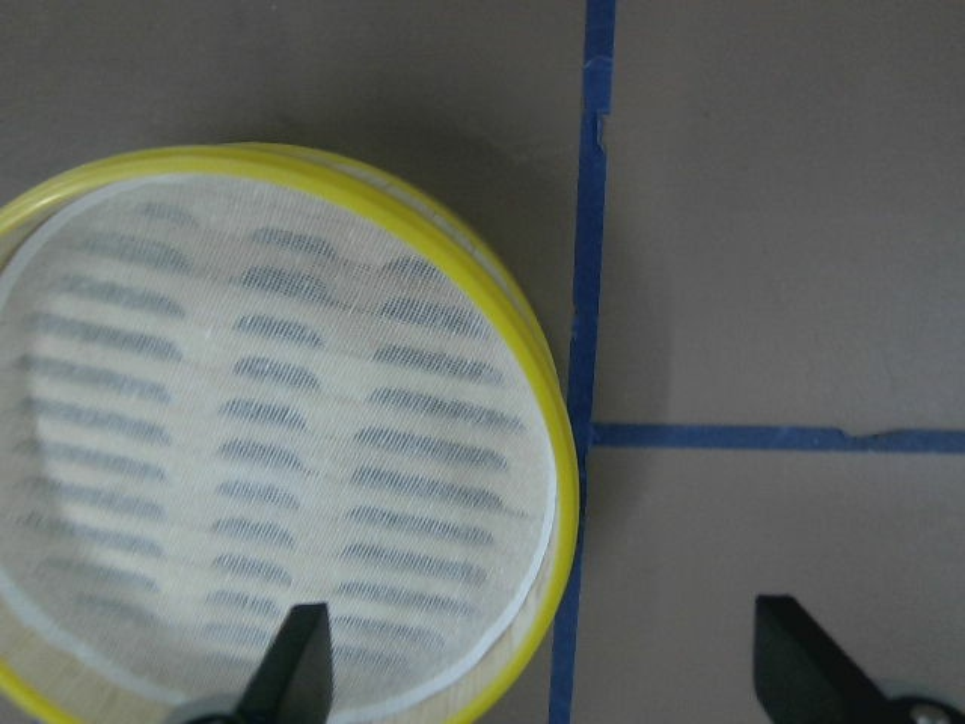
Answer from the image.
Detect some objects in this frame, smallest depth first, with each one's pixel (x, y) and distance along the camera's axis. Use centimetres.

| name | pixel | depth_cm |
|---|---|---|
| blue tape | [590, 309] | 26.4 |
| blue tape | [762, 438] | 27.6 |

